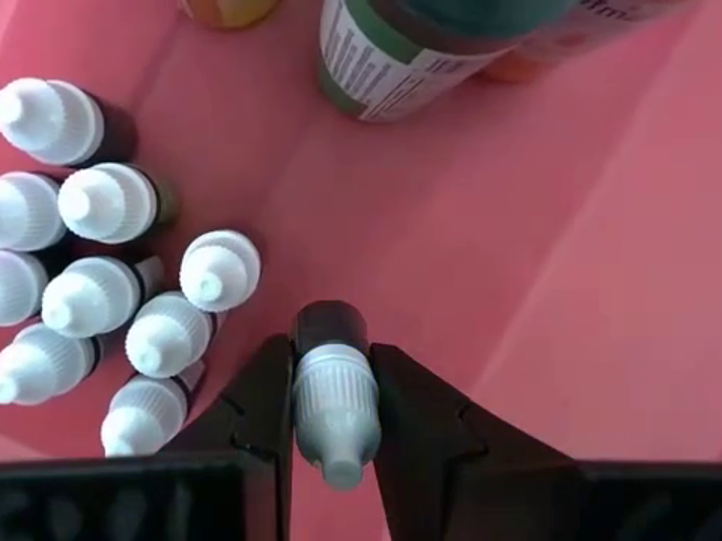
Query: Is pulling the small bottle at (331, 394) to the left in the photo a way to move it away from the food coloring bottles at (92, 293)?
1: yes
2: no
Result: 2
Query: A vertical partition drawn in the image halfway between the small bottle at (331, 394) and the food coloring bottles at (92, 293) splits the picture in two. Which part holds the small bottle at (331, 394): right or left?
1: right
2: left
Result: 1
